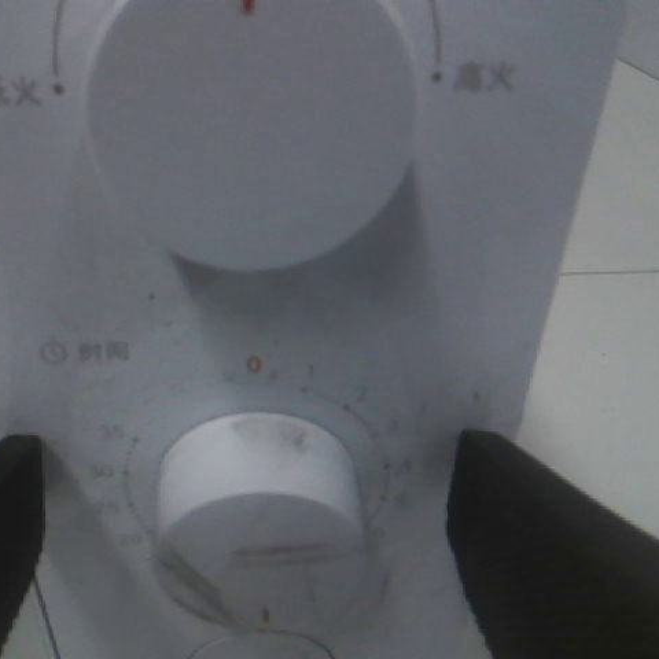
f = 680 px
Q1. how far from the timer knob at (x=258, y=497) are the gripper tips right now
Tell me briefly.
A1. approx 0.8 centimetres

